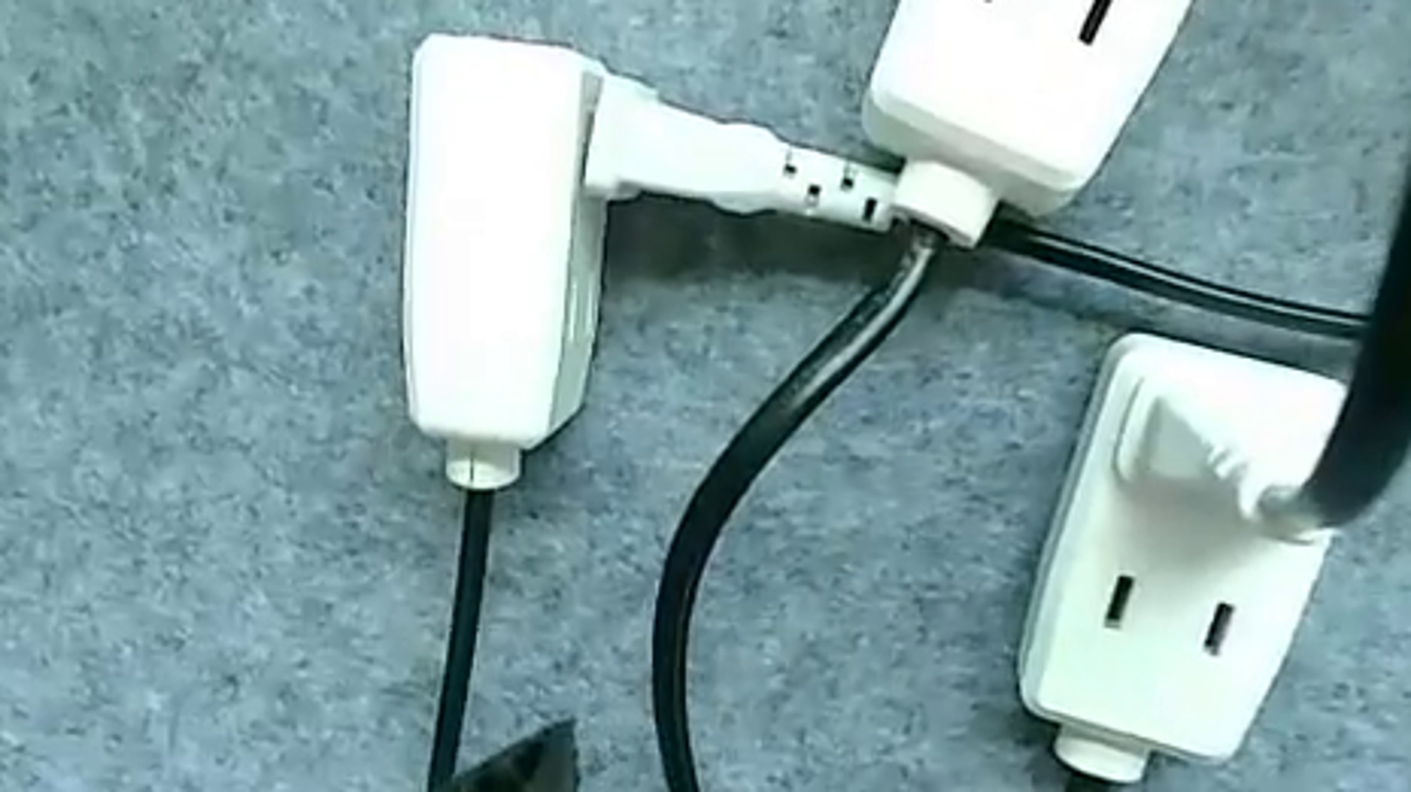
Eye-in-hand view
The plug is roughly 30mm across.
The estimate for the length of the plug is 54mm.
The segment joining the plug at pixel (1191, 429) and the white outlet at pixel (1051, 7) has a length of 47mm.
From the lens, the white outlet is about 146mm away.
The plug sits 141mm from the camera.
